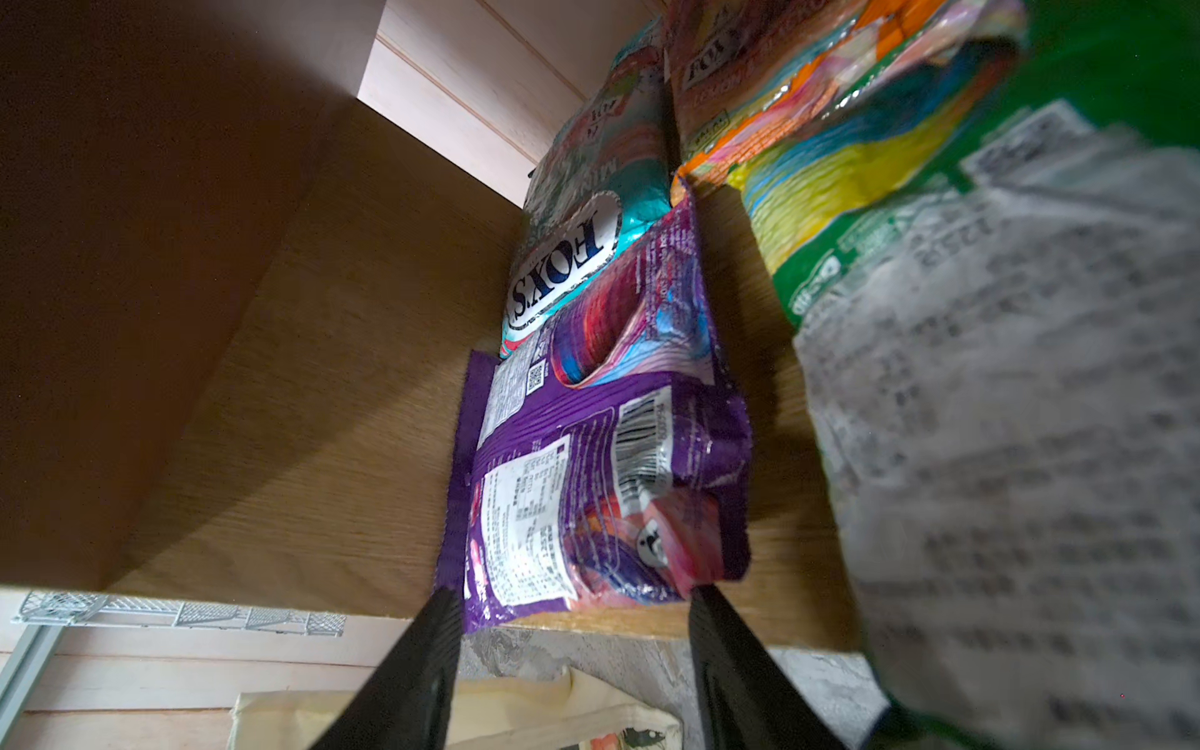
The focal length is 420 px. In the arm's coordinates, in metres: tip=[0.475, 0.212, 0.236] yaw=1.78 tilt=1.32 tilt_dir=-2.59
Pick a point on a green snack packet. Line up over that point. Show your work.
Green snack packet: at (974, 389)
Going straight down, the gripper lands at: (641, 618)
Offset right in the image ≈ 0.081 m
Offset up in the image ≈ 0.012 m
Image right, in the arm's axes = (cos(yaw), sin(yaw)) = (cos(1.78), sin(1.78)) = (-0.208, 0.978)
Image up, in the arm's axes = (-sin(yaw), cos(yaw)) = (-0.978, -0.208)
Move = offset right × image right + offset up × image up = 0.081 × (-0.208, 0.978) + 0.012 × (-0.978, -0.208) = (-0.029, 0.077) m
Goal = tip + move = (0.475, 0.212) + (-0.029, 0.077) = (0.446, 0.289) m
Distance to move = √((-0.029)² + 0.077²) = 0.082 m
Lined up to begin with (within 0.02 m)? 0.082 ≥ 0.02, so no
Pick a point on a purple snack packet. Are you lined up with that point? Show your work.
Purple snack packet: at (585, 507)
Going straight down, the gripper lands at: (641, 618)
Offset right in the image ≈ -0.008 m
Offset up in the image ≈ 0.027 m
Image right, in the arm's axes = (cos(yaw), sin(yaw)) = (cos(1.78), sin(1.78)) = (-0.208, 0.978)
Image up, in the arm's axes = (-sin(yaw), cos(yaw)) = (-0.978, -0.208)
Move = offset right × image right + offset up × image up = -0.008 × (-0.208, 0.978) + 0.027 × (-0.978, -0.208) = (-0.025, -0.013) m
Goal = tip + move = (0.475, 0.212) + (-0.025, -0.013) = (0.450, 0.199) m
Distance to move = √((-0.025)² + (-0.013)²) = 0.028 m
Lined up (within 0.02 m)? 0.028 ≥ 0.02, so no
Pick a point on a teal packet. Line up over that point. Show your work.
Teal packet: at (585, 260)
Going straight down, the gripper lands at: (641, 618)
Offset right in the image ≈ -0.007 m
Offset up in the image ≈ 0.137 m
Image right, in the arm's axes = (cos(yaw), sin(yaw)) = (cos(1.78), sin(1.78)) = (-0.208, 0.978)
Image up, in the arm's axes = (-sin(yaw), cos(yaw)) = (-0.978, -0.208)
Move = offset right × image right + offset up × image up = -0.007 × (-0.208, 0.978) + 0.137 × (-0.978, -0.208) = (-0.133, -0.035) m
Goal = tip + move = (0.475, 0.212) + (-0.133, -0.035) = (0.342, 0.177) m
Distance to move = √((-0.133)² + (-0.035)²) = 0.138 m
Lined up to begin with (within 0.02 m)? 0.138 ≥ 0.02, so no
